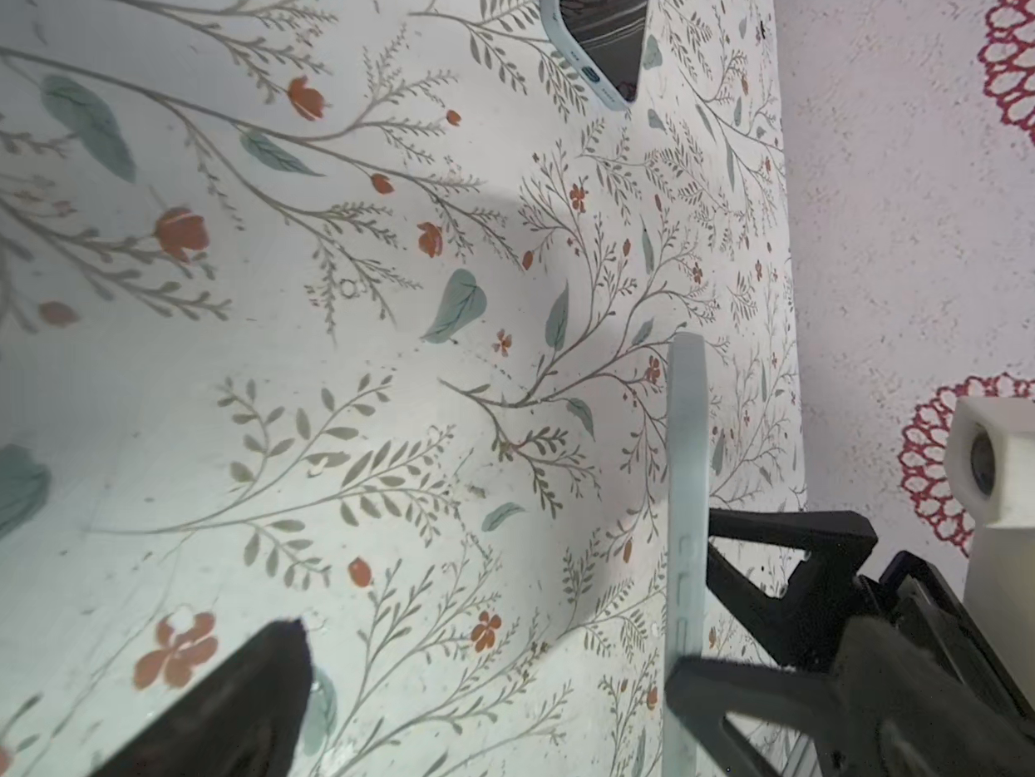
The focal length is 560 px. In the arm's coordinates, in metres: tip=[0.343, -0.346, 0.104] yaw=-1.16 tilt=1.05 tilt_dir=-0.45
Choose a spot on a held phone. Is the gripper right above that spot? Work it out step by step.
Held phone: pixel (687, 530)
Going straight down, the gripper lands at: (276, 565)
Error right in the image ≈ 0.066 m
Error up in the image ≈ 0.007 m
Image right, in the arm's axes = (cos(yaw), sin(yaw)) = (cos(-1.16), sin(-1.16)) = (0.399, -0.917)
Image up, in the arm's axes = (-sin(yaw), cos(yaw)) = (0.917, 0.399)
Move = error right * image right + error up * image up = 0.066 * (0.399, -0.917) + 0.007 * (0.917, 0.399) = (0.033, -0.058) m
New position = tip + move = (0.343, -0.346) + (0.033, -0.058) = (0.376, -0.404) m
Distance to move = sqrt(0.033^2 + (-0.058)^2) = 0.067 m
Lined up (within 0.02 m)? 0.067 >= 0.02, so no
